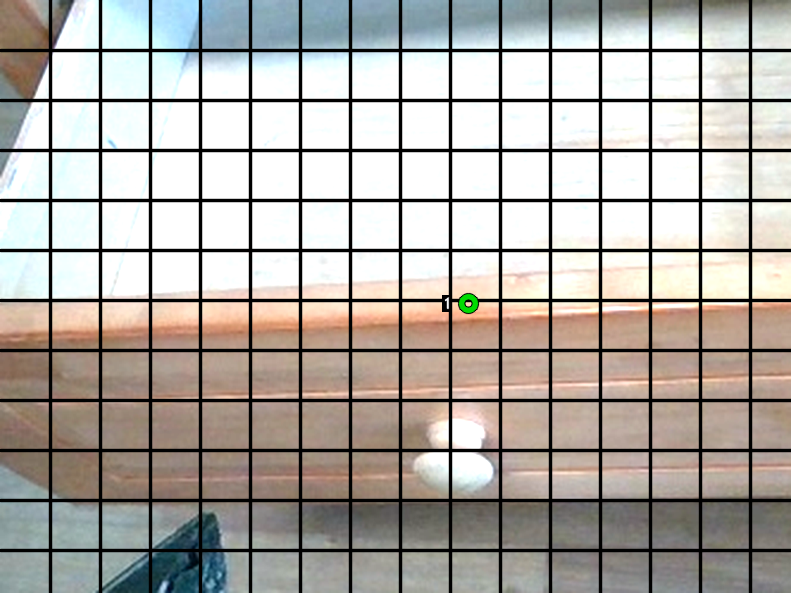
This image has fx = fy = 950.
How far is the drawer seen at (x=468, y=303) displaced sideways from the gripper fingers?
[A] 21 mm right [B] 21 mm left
B
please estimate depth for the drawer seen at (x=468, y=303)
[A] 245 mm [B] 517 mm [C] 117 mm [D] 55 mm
A
